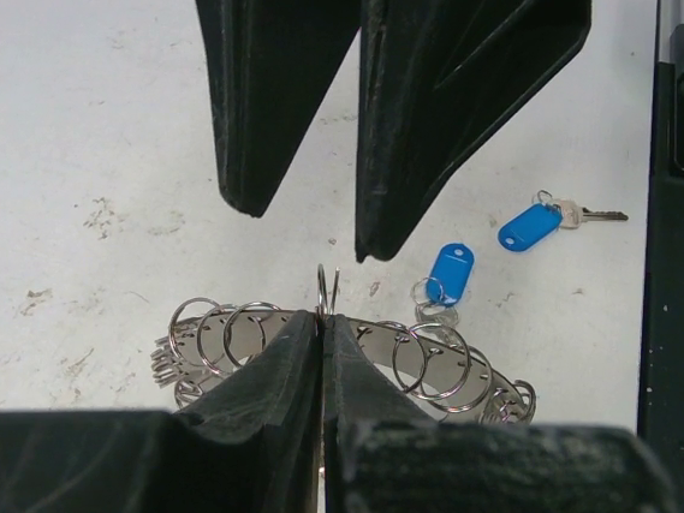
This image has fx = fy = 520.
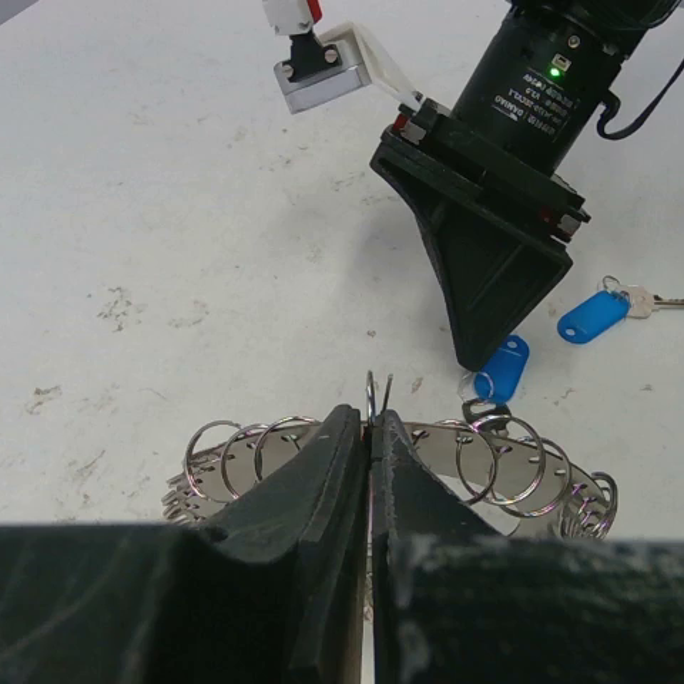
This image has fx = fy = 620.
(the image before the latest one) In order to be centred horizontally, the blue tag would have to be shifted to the left.
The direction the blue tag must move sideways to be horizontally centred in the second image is left.
